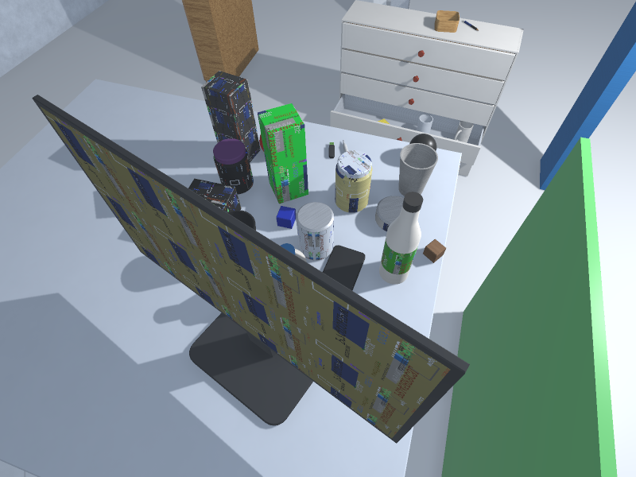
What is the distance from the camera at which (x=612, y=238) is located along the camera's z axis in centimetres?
186.4

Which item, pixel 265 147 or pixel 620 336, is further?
pixel 620 336

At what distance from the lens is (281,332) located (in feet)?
1.703

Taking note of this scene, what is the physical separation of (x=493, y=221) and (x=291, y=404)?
1582mm

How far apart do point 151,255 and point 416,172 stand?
55.2cm

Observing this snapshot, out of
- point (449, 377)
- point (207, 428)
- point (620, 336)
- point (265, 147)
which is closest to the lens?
point (449, 377)

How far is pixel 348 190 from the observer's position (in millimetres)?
851

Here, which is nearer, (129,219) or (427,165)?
(129,219)

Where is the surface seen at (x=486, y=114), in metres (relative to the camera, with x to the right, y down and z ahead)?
(0.794, -0.585, 1.887)

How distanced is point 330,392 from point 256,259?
0.299 metres

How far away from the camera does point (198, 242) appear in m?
0.464

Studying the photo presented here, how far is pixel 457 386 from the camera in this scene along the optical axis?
1.437 meters

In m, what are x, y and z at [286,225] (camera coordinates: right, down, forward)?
(-0.069, -0.029, 0.887)

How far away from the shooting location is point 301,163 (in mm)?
860

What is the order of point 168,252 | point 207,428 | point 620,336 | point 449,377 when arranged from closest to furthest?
1. point 449,377
2. point 168,252
3. point 207,428
4. point 620,336

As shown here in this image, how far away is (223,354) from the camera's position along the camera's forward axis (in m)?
0.726

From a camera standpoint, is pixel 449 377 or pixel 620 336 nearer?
pixel 449 377

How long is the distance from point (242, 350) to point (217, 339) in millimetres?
54

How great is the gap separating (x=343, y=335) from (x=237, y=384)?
390 millimetres

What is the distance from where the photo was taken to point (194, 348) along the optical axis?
2.405 ft

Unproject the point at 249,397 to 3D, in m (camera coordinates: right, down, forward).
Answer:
(-0.117, 0.270, 0.683)

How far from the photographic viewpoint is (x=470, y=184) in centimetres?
206.8

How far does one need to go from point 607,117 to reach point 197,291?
8.709ft
